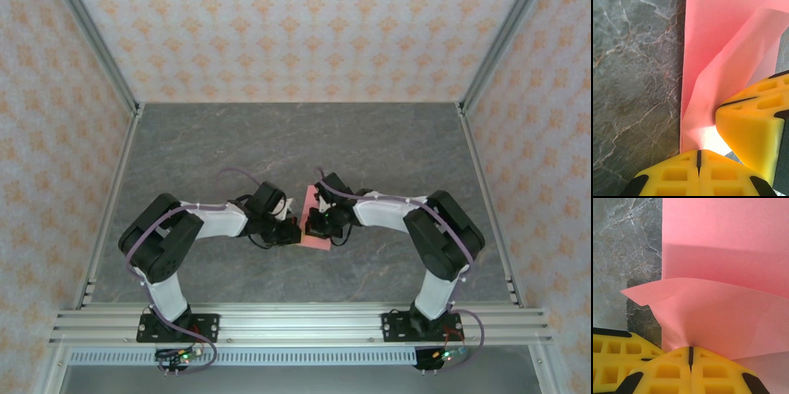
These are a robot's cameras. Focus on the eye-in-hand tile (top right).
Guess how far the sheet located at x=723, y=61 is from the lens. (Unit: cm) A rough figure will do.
Estimated at 9 centimeters.
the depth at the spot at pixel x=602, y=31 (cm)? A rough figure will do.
5 centimeters from the camera.
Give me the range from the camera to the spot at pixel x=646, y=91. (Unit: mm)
Its depth is about 64 millimeters.
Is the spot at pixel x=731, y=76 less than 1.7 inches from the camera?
No.
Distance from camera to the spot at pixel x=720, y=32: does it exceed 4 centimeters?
Yes.
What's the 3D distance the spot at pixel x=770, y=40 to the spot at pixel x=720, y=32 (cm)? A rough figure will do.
It comes to 5 centimeters.
